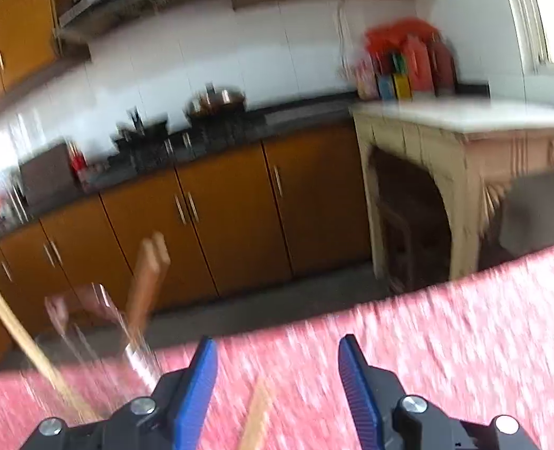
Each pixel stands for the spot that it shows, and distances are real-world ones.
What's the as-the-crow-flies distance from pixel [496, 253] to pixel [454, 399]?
Roughly 140 cm in a straight line.

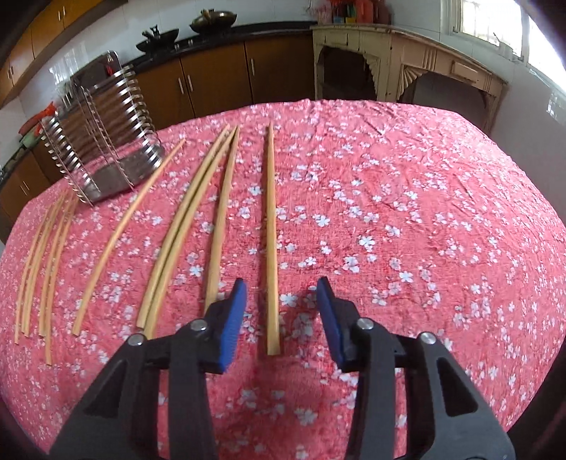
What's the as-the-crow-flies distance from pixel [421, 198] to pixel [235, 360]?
Roughly 19 cm in a straight line.

